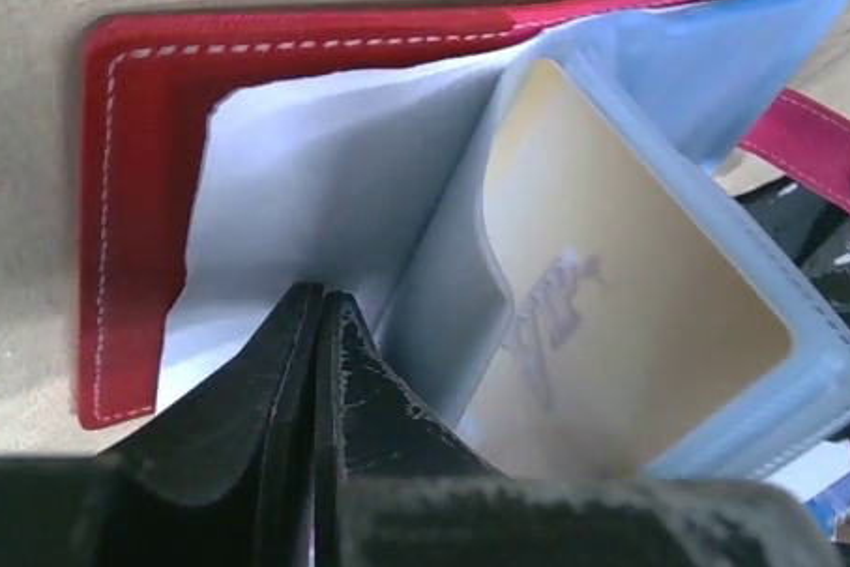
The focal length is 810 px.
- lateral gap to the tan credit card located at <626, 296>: right 0.044 m
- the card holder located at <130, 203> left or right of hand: left
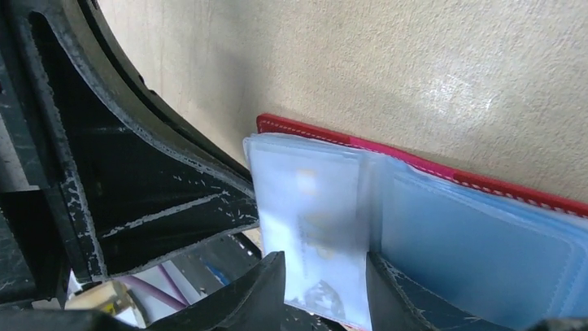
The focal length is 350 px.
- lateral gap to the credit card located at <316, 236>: left 0.003 m
